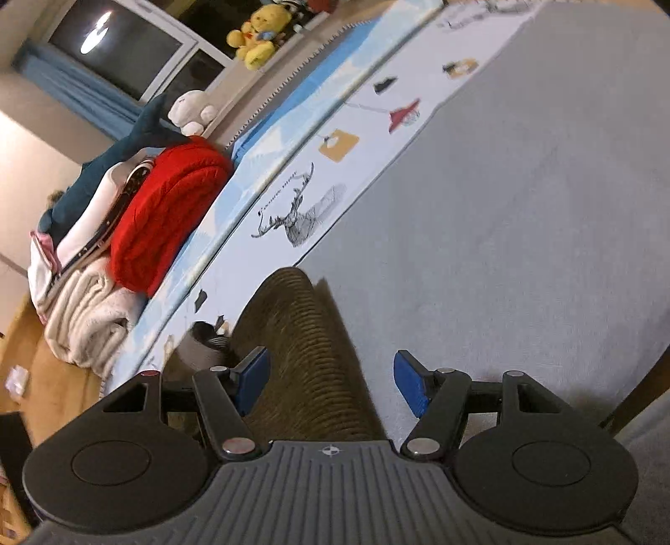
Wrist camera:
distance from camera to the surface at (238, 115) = 1.259 m
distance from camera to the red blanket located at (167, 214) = 0.906 m
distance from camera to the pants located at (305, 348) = 0.296 m
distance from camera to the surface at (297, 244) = 0.484 m
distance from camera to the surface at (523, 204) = 0.239 m
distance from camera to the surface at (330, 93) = 0.724 m
